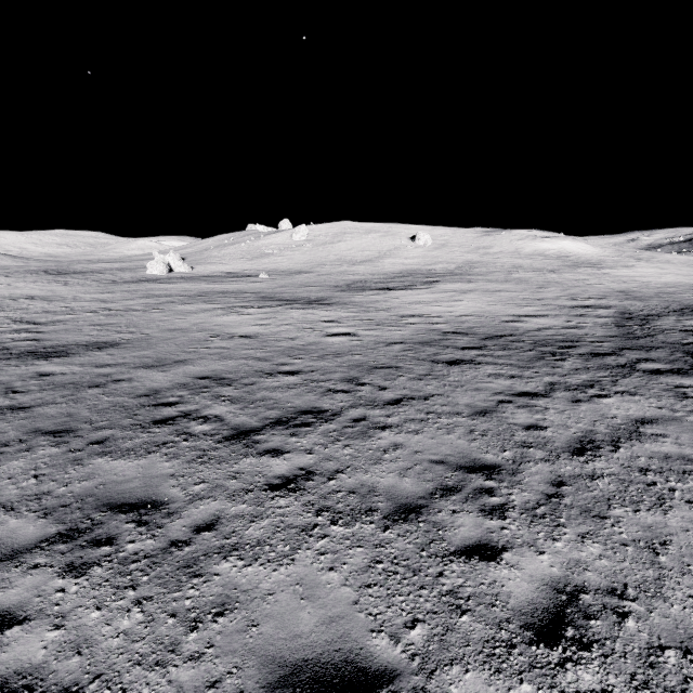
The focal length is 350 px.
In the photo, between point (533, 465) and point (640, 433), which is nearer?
point (533, 465)

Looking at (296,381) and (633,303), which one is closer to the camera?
(296,381)

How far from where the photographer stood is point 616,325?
17.8m

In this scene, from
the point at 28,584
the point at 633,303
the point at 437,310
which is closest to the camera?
the point at 28,584

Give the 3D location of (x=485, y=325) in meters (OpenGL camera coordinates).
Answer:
(7.32, 1.11, -18.23)

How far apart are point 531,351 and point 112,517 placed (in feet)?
45.5

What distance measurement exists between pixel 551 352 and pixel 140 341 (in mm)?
17706

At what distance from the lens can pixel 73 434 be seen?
310 inches

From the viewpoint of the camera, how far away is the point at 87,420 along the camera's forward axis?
8523mm

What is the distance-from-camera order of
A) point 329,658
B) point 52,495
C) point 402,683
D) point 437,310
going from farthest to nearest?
point 437,310 → point 52,495 → point 329,658 → point 402,683

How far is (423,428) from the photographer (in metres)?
7.91

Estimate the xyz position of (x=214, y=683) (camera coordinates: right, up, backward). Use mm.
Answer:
(-1245, -3192, -3279)

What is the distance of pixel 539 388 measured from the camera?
1005 cm

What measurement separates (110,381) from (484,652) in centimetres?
1191

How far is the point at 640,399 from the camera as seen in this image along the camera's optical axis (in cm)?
923

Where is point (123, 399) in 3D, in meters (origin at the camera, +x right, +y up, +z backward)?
(-6.27, -1.48, -9.77)

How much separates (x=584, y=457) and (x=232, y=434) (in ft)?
23.7

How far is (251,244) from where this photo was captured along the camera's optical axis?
7144cm

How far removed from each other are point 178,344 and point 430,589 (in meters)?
14.4

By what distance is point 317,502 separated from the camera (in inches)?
221

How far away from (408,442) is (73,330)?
64.0 feet

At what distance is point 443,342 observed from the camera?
15.1 meters

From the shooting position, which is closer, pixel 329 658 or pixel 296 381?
pixel 329 658
